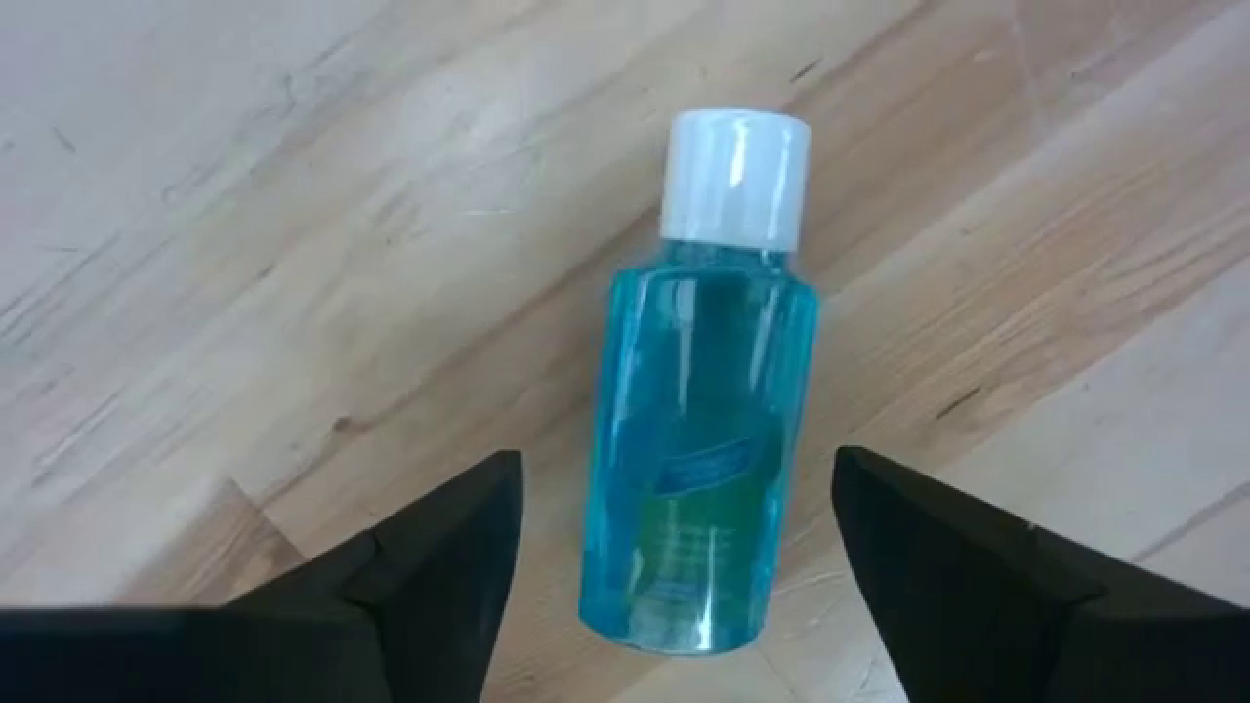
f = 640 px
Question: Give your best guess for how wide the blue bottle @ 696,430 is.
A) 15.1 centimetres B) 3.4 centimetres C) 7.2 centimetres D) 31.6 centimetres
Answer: B) 3.4 centimetres

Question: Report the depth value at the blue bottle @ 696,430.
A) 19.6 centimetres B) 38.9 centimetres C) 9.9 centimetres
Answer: C) 9.9 centimetres

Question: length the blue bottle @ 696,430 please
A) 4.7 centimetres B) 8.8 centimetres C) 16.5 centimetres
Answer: B) 8.8 centimetres

